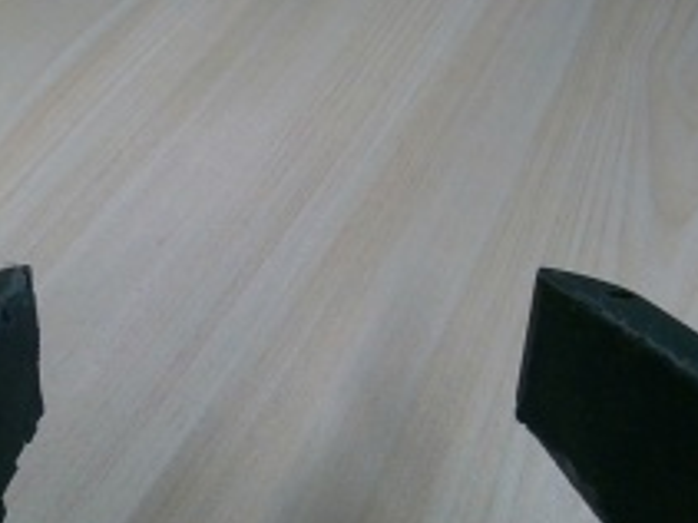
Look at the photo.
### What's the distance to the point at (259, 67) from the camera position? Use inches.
~8 in

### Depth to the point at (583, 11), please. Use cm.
~23 cm

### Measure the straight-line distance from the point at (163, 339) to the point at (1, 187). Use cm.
~6 cm

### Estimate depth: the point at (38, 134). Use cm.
~17 cm

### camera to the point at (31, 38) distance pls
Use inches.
~7 in

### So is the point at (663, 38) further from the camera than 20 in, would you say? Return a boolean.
false

